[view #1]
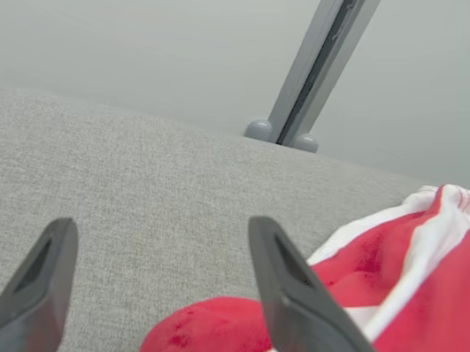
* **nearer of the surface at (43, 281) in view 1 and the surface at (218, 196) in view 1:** The surface at (43, 281) in view 1
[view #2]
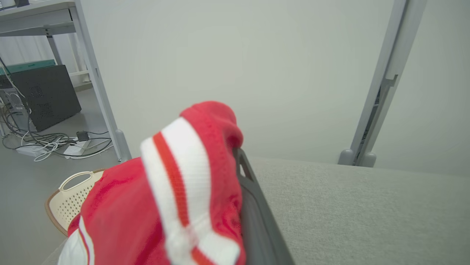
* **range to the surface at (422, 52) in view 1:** 25.3 inches
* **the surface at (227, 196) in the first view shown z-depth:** 10.4 inches
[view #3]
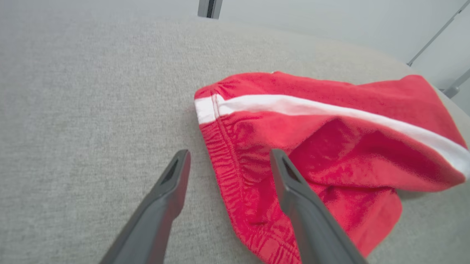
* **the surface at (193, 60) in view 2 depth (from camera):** 24.0 inches
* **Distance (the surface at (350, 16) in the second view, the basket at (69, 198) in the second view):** 42.4 inches
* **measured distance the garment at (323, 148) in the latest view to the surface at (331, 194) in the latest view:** 1.6 inches
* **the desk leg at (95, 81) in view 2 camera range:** 27.7 inches
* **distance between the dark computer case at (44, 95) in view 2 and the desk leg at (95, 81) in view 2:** 42.5 inches
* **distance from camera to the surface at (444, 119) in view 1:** 27.8 inches
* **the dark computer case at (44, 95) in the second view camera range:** 51.1 inches
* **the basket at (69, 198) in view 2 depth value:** 24.7 inches
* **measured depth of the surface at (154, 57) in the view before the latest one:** 24.6 inches
